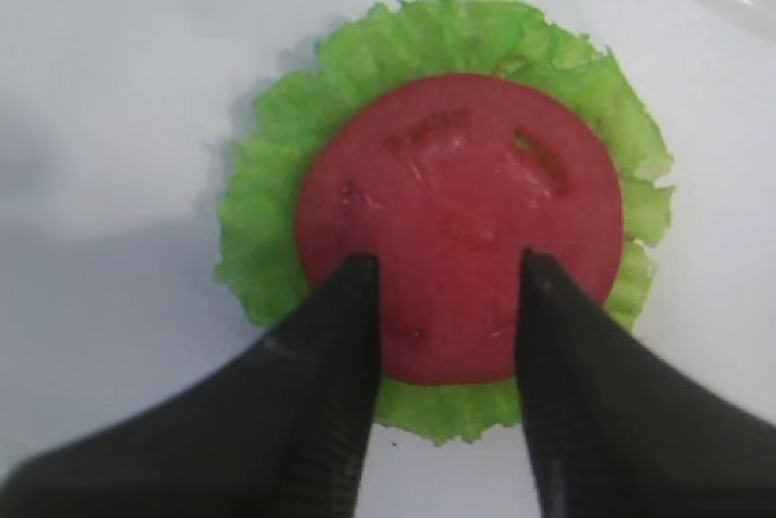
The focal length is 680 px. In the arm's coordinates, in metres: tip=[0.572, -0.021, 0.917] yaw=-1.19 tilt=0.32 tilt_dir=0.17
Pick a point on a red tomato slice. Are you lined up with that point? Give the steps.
Red tomato slice: pixel (464, 171)
Going straight down, the gripper lands at: (437, 257)
Error right in the picture ≈ 0.006 m
Error up in the picture ≈ 0.021 m
Picture right, in the arm's axes = (cos(yaw), sin(yaw)) = (cos(-1.19), sin(-1.19)) = (0.372, -0.928)
Picture up, in the arm's axes = (-sin(yaw), cos(yaw)) = (0.928, 0.372)
Move = error right × picture right + error up × picture up = 0.006 × (0.372, -0.928) + 0.021 × (0.928, 0.372) = (0.022, 0.002) m
Goal = tip + move = (0.572, -0.021) + (0.022, 0.002) = (0.594, -0.019) m
Length of the move = √(0.022² + 0.002²) = 0.022 m
Lined up (within 0.02 m)? 0.022 ≥ 0.02, so no
